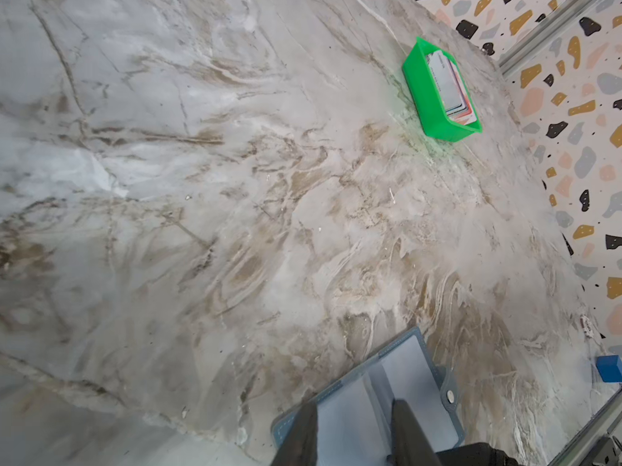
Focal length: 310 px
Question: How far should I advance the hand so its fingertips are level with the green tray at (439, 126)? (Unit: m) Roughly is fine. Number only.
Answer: 0.37

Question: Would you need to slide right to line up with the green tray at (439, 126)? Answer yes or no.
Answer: Yes.

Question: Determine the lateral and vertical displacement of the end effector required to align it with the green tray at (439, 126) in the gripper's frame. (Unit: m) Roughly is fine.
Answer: 0.11 right and 0.03 up

